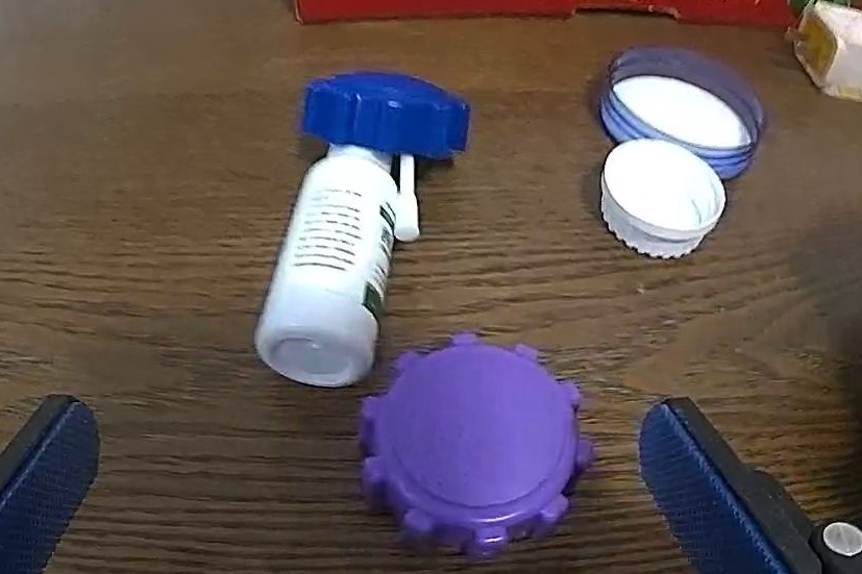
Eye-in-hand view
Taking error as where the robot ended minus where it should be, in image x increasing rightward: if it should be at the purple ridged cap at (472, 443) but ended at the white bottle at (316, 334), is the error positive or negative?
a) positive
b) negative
b) negative
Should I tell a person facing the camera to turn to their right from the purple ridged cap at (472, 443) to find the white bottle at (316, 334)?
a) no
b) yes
b) yes
